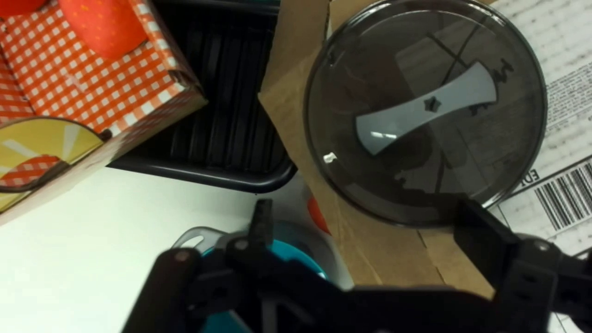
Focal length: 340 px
Work out which of point (558,82) and point (346,304) is closer to the camera.
point (346,304)

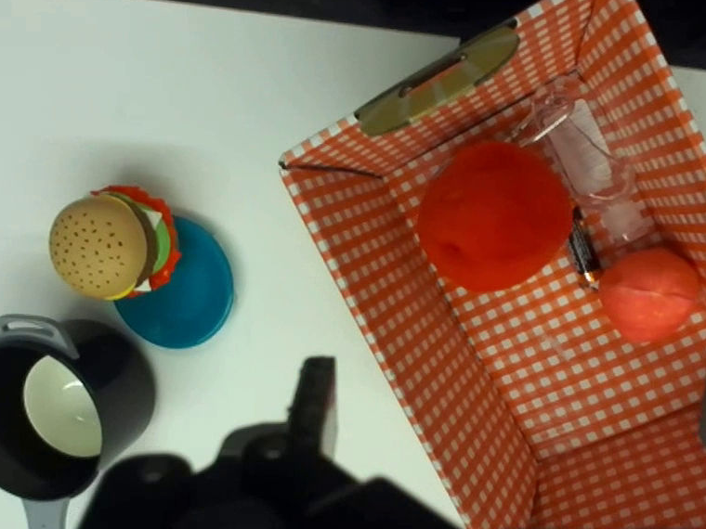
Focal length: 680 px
Work out which of point (122,108) and point (451,419) is closer to the camera.
point (451,419)

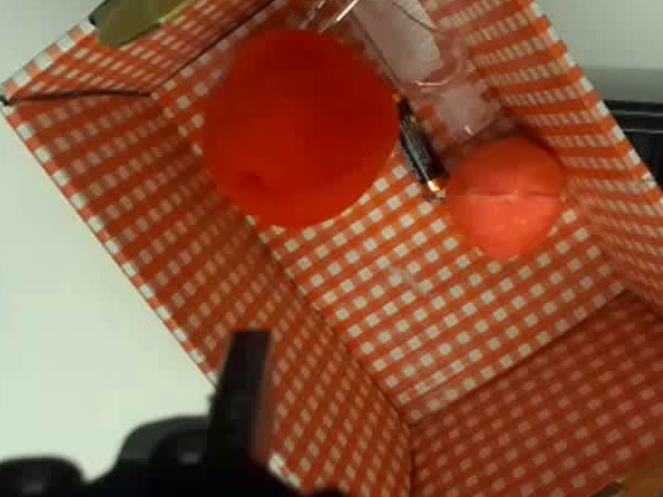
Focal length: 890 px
Work out which of point (518,391) and point (168,12) is closer to the camera.
point (168,12)

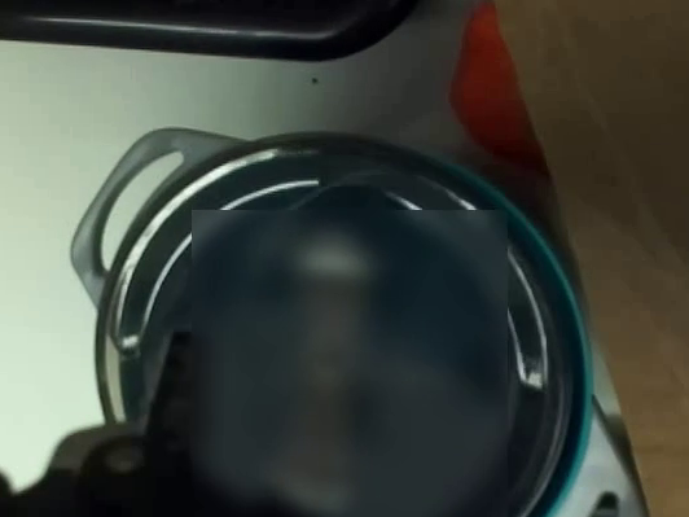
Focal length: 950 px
Work out which of point (514,410) and point (434,119) is closer to the camera.
point (514,410)

